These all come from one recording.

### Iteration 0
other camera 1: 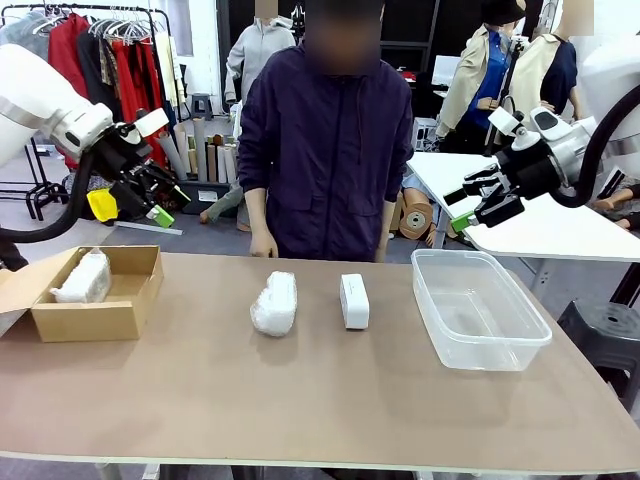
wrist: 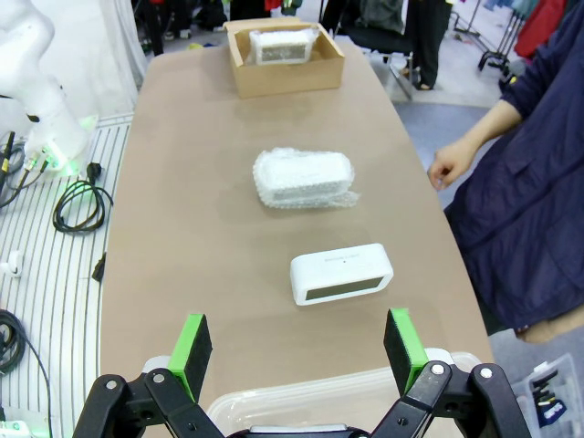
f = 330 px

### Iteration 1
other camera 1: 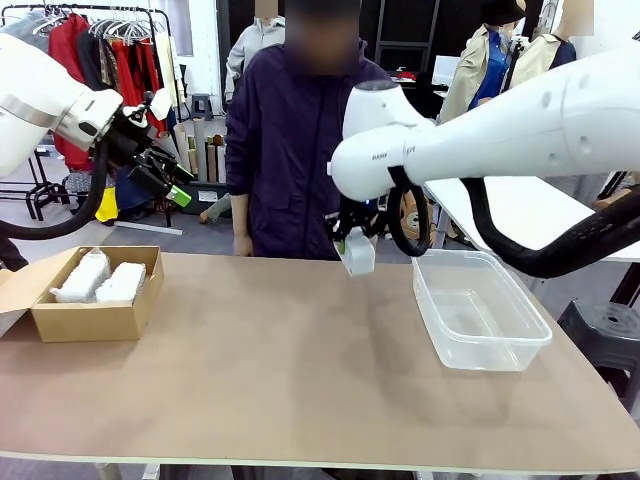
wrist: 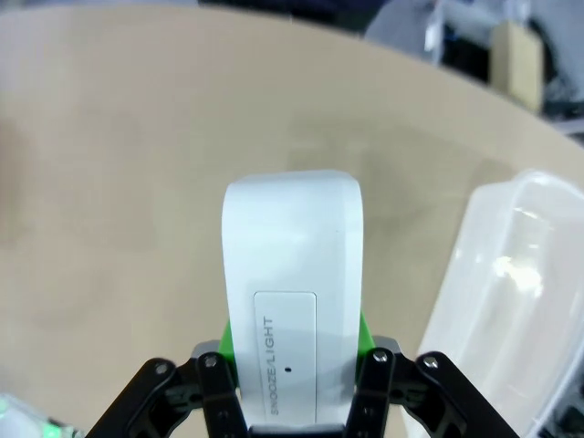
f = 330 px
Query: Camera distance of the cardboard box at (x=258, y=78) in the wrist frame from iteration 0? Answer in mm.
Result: 671 mm or so.
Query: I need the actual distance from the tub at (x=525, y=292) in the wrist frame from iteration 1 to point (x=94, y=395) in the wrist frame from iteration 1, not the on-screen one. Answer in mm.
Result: Looks like 604 mm.
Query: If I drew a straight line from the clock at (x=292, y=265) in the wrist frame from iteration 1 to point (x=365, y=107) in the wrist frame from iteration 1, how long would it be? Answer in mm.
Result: 268 mm or so.
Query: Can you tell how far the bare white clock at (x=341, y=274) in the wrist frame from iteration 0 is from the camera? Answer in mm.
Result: Close to 423 mm.
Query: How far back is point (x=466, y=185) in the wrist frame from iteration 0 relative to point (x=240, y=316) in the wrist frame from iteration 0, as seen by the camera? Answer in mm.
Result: Point (x=466, y=185) in the wrist frame from iteration 0 is farther by 204 mm.
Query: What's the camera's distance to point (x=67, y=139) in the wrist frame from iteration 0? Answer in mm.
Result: Point (x=67, y=139) in the wrist frame from iteration 0 sits about 719 mm away.
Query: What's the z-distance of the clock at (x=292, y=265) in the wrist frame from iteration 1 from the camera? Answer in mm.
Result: Close to 97 mm.
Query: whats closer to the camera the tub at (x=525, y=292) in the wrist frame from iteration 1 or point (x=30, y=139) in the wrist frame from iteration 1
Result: Point (x=30, y=139) in the wrist frame from iteration 1 is in front.
